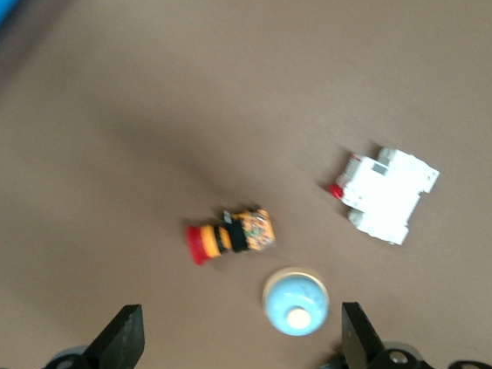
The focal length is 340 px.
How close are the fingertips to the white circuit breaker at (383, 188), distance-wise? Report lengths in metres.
Approx. 0.180m.

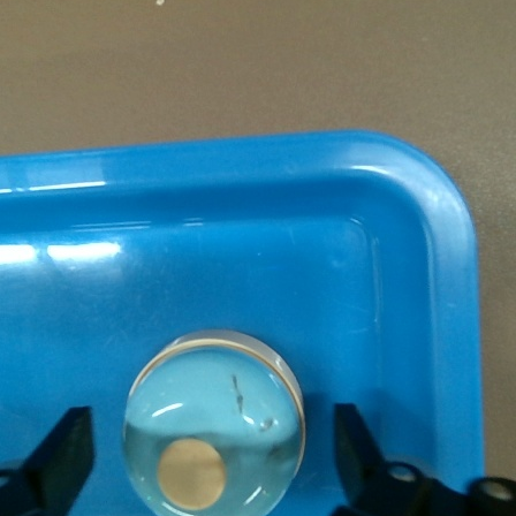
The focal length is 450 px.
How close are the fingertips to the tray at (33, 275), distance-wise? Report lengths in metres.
Approx. 0.088m.

